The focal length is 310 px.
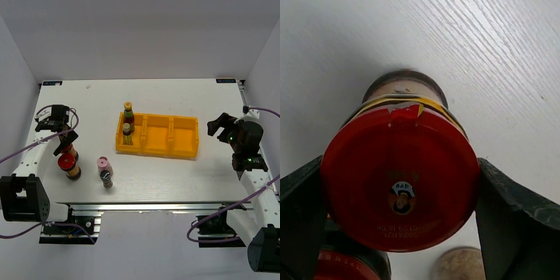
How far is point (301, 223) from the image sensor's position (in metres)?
0.109

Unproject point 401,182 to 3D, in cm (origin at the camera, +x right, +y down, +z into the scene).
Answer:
(-0.7, 1.6, 11.9)

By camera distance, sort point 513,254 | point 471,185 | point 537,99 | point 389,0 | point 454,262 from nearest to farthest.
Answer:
point 513,254
point 471,185
point 389,0
point 537,99
point 454,262

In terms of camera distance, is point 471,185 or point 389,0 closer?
point 471,185

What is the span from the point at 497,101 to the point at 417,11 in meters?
0.096

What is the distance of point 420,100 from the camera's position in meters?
0.132

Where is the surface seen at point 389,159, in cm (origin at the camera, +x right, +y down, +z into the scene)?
(-1.1, 0.7, 11.5)

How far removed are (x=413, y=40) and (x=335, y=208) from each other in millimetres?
154

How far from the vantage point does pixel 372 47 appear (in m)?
0.232

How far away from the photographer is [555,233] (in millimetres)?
62

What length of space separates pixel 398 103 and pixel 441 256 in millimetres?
223

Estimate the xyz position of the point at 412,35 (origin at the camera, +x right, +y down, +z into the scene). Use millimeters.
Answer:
(-6, -80, 230)

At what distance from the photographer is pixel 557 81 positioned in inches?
9.75

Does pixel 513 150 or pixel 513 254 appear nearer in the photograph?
pixel 513 254

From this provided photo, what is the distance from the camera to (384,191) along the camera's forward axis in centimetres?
12.0

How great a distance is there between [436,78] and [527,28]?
0.079m

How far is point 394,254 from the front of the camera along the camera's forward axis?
0.979ft

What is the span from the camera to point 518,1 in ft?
0.740

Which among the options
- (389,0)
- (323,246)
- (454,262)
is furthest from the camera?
(454,262)

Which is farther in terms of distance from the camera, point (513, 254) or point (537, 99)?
point (537, 99)

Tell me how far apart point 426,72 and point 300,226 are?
16.4 cm

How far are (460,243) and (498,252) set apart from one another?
203 millimetres

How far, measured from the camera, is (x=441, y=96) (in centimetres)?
24.1
